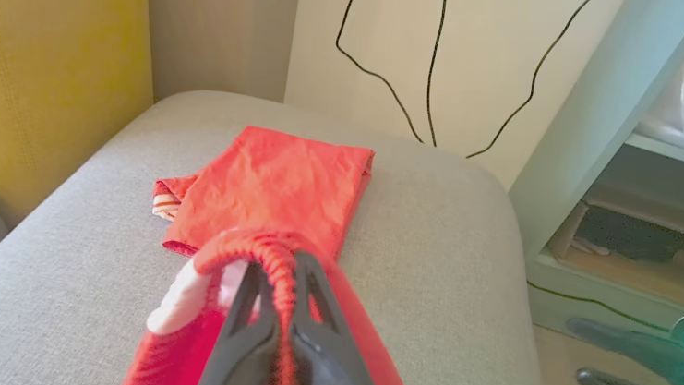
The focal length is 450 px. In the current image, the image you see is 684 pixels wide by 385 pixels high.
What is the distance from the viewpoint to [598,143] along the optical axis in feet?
2.259

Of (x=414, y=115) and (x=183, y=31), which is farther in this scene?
(x=414, y=115)

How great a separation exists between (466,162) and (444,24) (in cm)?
25.2

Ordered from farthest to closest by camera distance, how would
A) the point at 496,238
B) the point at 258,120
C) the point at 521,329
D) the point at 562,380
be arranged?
the point at 562,380 > the point at 258,120 > the point at 496,238 > the point at 521,329

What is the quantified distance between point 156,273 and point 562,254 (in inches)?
27.23

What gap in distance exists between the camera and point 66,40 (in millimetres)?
537

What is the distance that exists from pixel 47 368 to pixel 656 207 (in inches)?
37.69

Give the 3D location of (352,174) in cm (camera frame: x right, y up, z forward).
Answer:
(0.9, 1.8, 48.2)

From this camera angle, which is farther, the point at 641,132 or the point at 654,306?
the point at 654,306

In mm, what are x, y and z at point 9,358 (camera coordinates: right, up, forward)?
(-239, -119, 286)

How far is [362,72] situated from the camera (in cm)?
84.9

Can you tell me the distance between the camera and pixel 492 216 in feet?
1.894

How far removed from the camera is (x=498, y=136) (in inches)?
33.57

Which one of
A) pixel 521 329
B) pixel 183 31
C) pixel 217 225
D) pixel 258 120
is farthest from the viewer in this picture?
pixel 183 31

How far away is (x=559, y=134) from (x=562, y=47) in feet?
0.439

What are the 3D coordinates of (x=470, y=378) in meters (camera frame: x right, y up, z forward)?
(0.107, -0.157, 0.382)

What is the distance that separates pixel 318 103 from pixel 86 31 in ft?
1.449

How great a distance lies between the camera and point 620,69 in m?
0.669

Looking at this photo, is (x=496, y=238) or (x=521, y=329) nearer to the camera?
(x=521, y=329)

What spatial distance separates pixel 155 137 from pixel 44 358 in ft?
1.070

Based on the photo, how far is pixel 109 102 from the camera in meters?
0.647

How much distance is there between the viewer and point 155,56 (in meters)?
0.740

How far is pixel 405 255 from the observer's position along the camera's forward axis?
1.535 feet
